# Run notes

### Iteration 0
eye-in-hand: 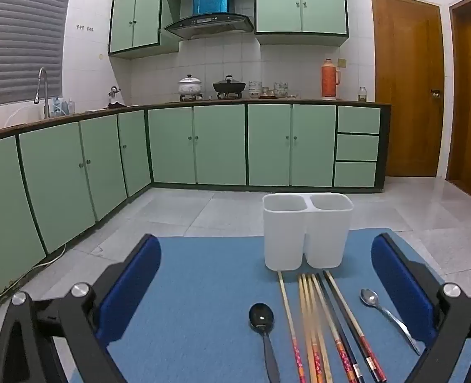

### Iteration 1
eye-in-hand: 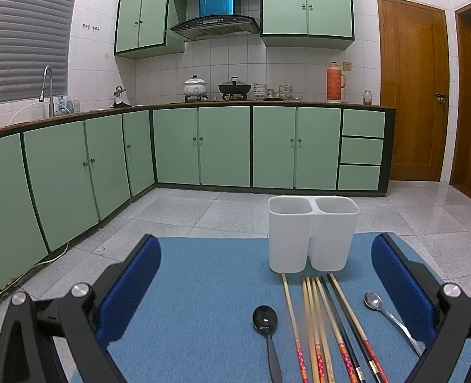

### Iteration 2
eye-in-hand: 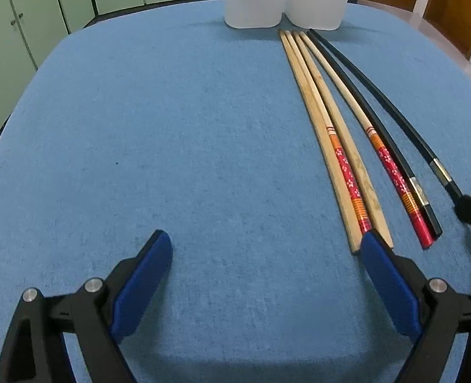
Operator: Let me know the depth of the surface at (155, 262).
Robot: Looks like 10 cm.
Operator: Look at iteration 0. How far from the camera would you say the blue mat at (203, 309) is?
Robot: Around 36 cm.
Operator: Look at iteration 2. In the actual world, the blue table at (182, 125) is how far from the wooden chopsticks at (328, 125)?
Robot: Just about 10 cm.
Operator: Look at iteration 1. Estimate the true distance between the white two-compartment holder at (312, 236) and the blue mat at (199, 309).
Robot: ~22 cm
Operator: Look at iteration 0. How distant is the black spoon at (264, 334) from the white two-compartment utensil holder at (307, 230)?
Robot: 18 cm or so.
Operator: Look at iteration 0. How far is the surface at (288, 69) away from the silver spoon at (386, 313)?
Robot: Around 246 cm, point to point.
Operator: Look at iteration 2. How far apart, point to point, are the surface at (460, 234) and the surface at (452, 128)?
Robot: Roughly 11 cm in a straight line.
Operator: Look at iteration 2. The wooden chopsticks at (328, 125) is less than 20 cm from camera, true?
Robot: Yep.
